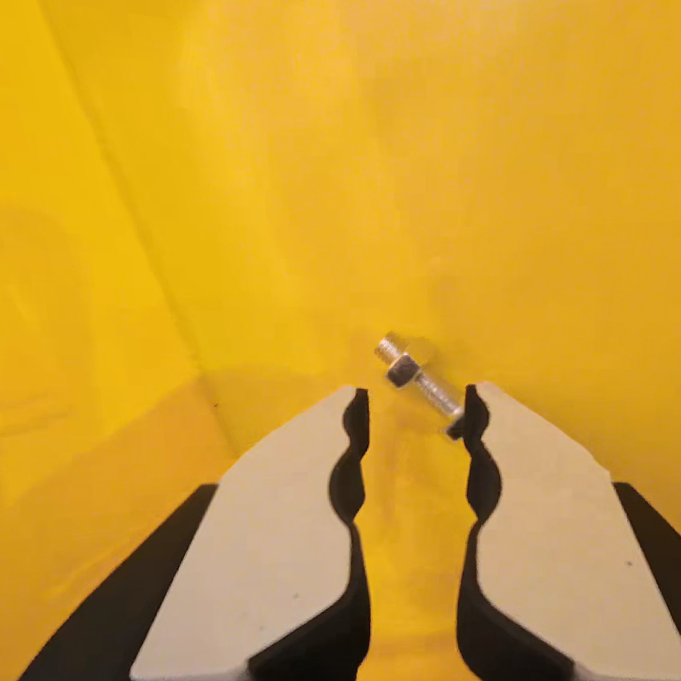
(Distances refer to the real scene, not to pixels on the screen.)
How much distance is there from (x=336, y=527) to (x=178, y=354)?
0.118 m

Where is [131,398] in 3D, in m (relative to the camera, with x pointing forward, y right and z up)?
(0.161, -0.061, -0.020)

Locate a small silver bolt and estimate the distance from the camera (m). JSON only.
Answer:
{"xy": [431, 389], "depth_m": 0.148}

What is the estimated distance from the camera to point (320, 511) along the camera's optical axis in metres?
0.083

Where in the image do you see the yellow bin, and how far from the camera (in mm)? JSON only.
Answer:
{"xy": [660, 156], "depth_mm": 128}

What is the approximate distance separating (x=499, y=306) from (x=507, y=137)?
0.044 meters

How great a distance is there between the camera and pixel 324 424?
0.109 meters

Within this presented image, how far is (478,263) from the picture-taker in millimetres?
148

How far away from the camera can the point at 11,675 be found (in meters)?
0.110

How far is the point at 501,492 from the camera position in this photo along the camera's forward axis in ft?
0.273

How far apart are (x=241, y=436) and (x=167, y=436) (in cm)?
2.7

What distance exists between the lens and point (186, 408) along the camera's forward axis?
17.7cm

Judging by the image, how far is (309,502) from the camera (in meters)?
0.086

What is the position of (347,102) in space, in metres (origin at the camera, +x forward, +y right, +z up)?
(0.156, 0.004, 0.063)

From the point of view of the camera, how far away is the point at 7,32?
171 mm
